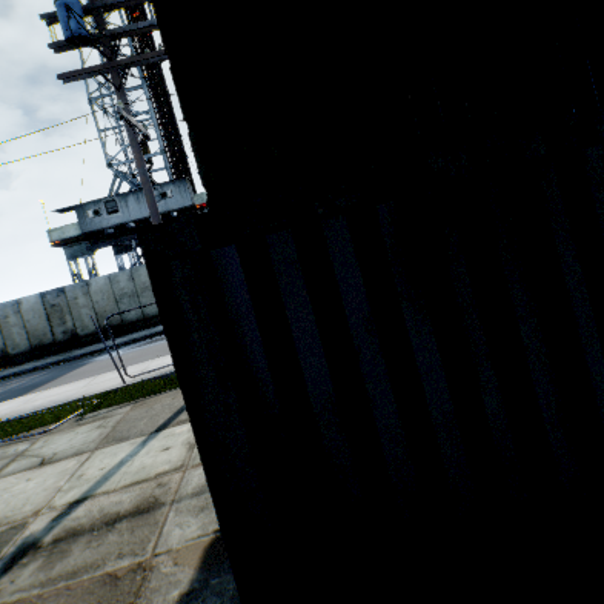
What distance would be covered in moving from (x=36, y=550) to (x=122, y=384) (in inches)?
330

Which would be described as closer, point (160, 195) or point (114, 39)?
point (114, 39)

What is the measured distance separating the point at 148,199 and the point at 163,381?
4875mm

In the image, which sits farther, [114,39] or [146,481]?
[114,39]

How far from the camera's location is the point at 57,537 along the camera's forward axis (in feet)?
21.3

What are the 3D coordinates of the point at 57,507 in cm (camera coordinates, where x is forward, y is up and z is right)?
(735, -277, -335)

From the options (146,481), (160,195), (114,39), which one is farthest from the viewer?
(160,195)

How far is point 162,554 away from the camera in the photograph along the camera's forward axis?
542 cm

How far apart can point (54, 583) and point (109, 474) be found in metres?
2.56

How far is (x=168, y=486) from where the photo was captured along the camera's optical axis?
22.8 feet

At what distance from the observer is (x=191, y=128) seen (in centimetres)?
496

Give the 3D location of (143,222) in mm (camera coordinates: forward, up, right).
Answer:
(31598, 5414, -10029)

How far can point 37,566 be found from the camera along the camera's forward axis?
5942 millimetres

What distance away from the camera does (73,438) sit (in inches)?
414

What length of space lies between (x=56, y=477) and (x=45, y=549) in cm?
252

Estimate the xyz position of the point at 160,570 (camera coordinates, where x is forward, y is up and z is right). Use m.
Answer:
(5.14, -2.53, -1.33)

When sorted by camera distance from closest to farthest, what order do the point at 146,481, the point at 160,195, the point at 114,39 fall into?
the point at 146,481
the point at 114,39
the point at 160,195

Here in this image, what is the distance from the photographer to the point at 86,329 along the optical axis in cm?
2751

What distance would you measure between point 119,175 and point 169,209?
244 inches

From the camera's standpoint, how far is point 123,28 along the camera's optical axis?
10053mm

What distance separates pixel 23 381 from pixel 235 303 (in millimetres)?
22786

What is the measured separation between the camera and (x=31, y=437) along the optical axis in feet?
38.0
